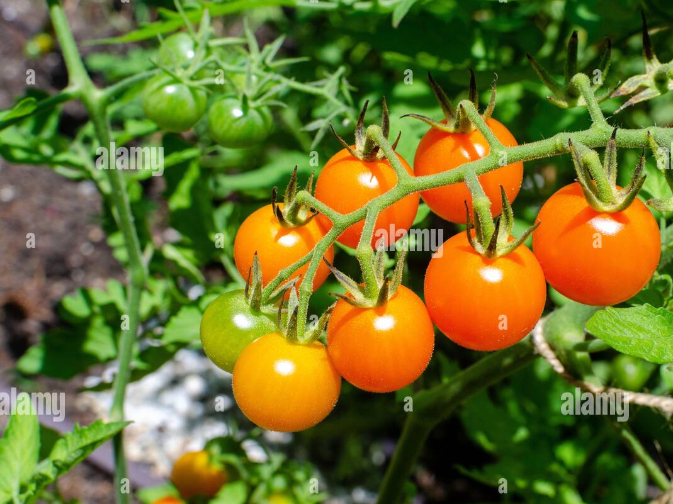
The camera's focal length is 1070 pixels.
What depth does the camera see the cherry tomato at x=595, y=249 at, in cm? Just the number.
22.0

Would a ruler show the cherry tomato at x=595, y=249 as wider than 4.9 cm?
No

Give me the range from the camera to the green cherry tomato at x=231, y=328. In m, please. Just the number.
0.240

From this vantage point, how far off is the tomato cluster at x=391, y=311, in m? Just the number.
0.225

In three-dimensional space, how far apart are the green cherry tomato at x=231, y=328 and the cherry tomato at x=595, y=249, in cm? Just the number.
8.2

